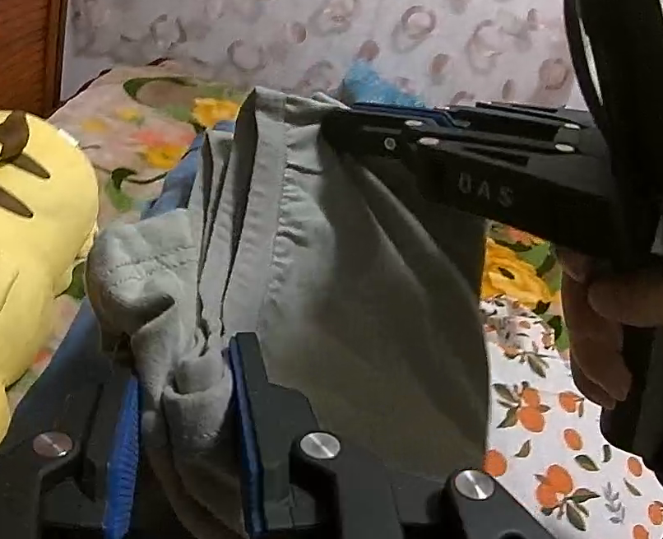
| proximity winner point <162, 481> vs point <192, 44> | point <162, 481> |
| proximity winner point <302, 442> vs point <206, 536> | point <302, 442> |
| proximity winner point <210, 113> vs point <190, 391> | point <190, 391> |
| point <53, 282> distance from lens | 0.482 m |
